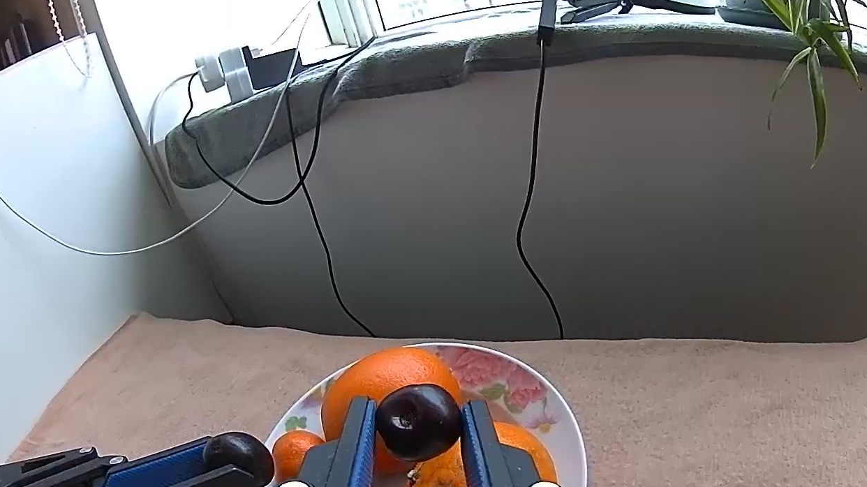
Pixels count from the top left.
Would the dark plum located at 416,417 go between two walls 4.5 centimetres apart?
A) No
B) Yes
B)
